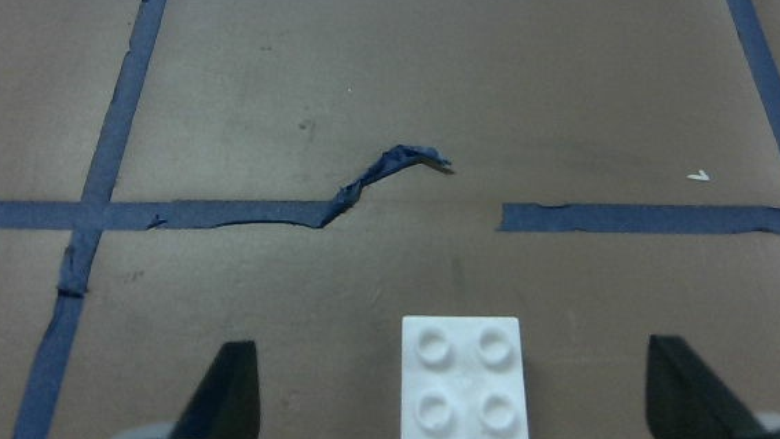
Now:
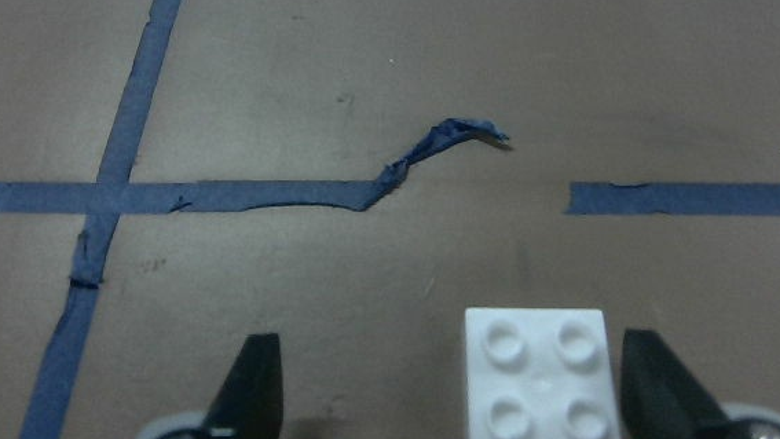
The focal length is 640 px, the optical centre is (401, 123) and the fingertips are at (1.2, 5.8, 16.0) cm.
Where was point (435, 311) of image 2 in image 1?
[380, 318]
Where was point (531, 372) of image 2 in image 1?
[455, 370]
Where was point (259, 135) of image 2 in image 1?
[228, 158]
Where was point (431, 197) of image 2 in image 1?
[380, 216]
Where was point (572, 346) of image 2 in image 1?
[491, 348]
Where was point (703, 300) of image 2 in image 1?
[611, 308]
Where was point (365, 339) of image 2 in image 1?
[318, 342]
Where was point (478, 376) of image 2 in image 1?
[410, 374]
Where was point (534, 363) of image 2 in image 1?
[458, 364]
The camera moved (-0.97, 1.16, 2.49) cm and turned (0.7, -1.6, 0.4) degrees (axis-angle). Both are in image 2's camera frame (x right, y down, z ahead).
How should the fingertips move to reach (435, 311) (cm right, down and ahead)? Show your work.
In image 1: (380, 318)
Lens distortion: small
Without the rotation = (380, 318) rotated by (-0.7, 1.6, -0.4) degrees = (399, 327)
Shift in x = 399 - 435 = -36 px
Pixels from centre = 399 - 401 = -2 px
Depth = (focal length * move right - pixels from centre * move ahead) / shift = (640 * (-0.97) - (-2) * 2.49) / (-36) = (-620.8 - (-4.98)) / (-36) = -615.82 / (-36) = 17.1 cm
Right of the camera = (x - centre x) * depth / focal length = (435 - 401) * 17.1 / 640 = 0.9 cm
Down from the camera = (y - centre y) * depth / focal length = (311 - 123) * 17.1 / 640 = 5.0 cm
Offset = (right, down, depth) - fingertips = (0.9, 5.0, 17.1) - (1.2, 5.8, 16.0) = (-0.3, -0.8, 1.1) cm
Between the fingers? maybe
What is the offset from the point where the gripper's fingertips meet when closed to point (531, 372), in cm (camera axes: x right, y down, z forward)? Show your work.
In image 1: (455, 370)
Lens distortion: small
Without the rotation = (455, 370) rotated by (-0.7, 1.6, -0.4) degrees = (475, 379)
Shift in x = 475 - 531 = -56 px
Pixels from centre = 475 - 401 = 74 px
Depth = (focal length * move right - pixels from centre * move ahead) / shift = (640 * (-0.97) - 74 * 2.49) / (-56) = (-620.8 - 184.26) / (-56) = -805.06 / (-56) = 14.4 cm
Right of the camera = (x - centre x) * depth / focal length = (531 - 401) * 14.4 / 640 = 2.9 cm
Down from the camera = (y - centre y) * depth / focal length = (372 - 123) * 14.4 / 640 = 5.6 cm
Offset = (right, down, depth) - fingertips = (2.9, 5.6, 14.4) - (1.2, 5.8, 16.0) = (1.7, -0.2, -1.6) cm
Between the fingers? yes
